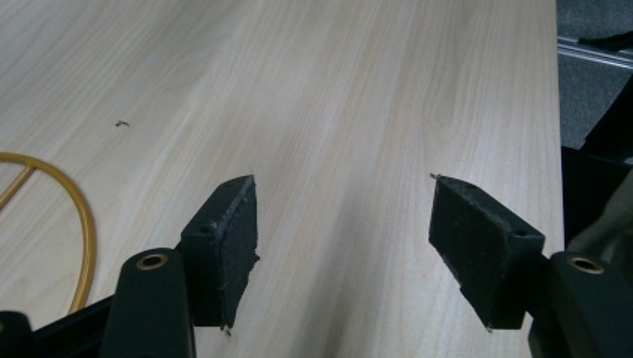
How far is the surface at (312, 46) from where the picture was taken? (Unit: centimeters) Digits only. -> 23.6
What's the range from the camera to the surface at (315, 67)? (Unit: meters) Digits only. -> 0.227
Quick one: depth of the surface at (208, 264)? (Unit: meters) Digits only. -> 0.071
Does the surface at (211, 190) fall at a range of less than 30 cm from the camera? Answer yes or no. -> yes
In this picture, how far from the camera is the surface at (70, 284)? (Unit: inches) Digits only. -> 6.3
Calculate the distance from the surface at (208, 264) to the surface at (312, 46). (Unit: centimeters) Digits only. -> 20.2
